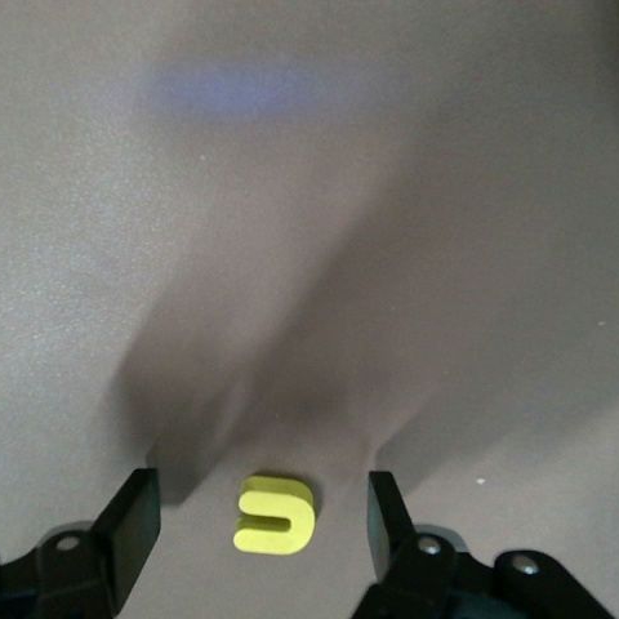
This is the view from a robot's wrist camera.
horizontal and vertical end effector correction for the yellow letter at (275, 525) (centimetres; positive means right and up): 0.3, -0.6
